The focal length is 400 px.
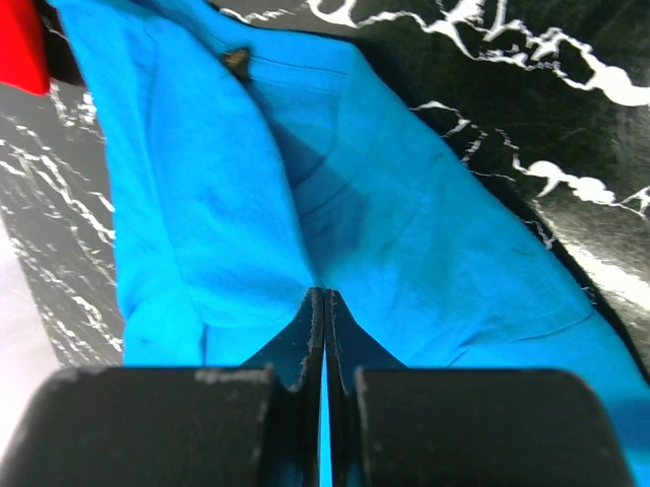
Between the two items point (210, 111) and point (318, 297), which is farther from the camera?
point (210, 111)

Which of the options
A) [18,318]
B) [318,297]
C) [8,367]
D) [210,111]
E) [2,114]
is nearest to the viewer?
[318,297]

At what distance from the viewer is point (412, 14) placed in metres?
0.14

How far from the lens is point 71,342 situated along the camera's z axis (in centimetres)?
67.1

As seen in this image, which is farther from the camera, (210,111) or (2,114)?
(2,114)

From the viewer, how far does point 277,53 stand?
18.0cm

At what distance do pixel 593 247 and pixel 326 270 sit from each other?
11.8 cm

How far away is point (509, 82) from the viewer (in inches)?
5.40

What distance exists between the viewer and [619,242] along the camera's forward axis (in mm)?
141

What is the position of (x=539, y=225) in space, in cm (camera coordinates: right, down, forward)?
(8.2, -0.9, 15.4)

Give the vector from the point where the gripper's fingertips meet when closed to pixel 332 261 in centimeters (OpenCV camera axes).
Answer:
(0.4, -1.2, 5.6)

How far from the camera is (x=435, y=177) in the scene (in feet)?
0.53

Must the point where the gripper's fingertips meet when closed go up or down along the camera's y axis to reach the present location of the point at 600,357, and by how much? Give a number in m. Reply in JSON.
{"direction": "down", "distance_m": 0.024}

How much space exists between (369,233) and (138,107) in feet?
0.49

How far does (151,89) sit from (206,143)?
0.149ft

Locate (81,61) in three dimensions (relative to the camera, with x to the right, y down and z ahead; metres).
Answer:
(-0.148, -0.112, 0.235)

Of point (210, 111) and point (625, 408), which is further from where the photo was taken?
point (210, 111)

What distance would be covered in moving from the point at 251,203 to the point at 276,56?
2.78 inches

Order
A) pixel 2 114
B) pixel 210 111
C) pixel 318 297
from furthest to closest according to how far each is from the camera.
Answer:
1. pixel 2 114
2. pixel 210 111
3. pixel 318 297

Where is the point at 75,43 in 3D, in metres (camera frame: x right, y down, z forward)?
(-0.149, -0.120, 0.231)

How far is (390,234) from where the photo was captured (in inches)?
7.20

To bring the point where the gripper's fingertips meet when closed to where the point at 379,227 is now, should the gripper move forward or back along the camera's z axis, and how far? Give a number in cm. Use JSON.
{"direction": "forward", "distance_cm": 3.5}

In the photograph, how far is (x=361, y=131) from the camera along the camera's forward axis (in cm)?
17.0

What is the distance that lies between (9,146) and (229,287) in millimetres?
365

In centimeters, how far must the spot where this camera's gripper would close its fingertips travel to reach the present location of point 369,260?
5.1

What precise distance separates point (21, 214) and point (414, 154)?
547 millimetres

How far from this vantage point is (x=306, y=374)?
0.07 metres
